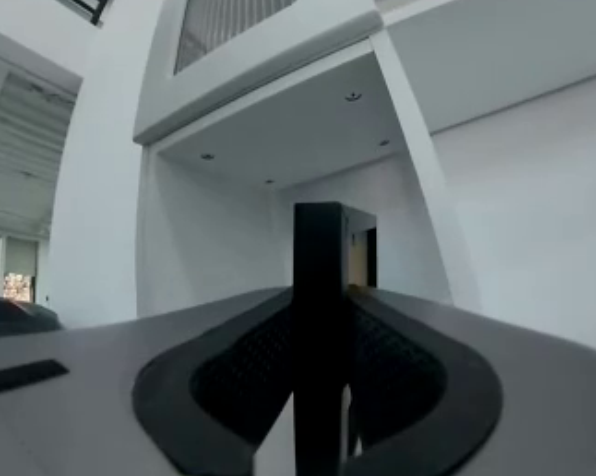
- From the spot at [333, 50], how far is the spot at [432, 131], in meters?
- Around 0.252 meters, point to point.
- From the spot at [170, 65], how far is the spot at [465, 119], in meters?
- Around 0.408 meters, point to point.
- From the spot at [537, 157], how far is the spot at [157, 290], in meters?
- Around 0.495 meters, point to point.
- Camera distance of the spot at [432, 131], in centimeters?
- Around 36.5 centimeters.
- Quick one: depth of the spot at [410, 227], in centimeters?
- 38.0 centimeters.
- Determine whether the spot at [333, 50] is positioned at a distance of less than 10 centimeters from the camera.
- No
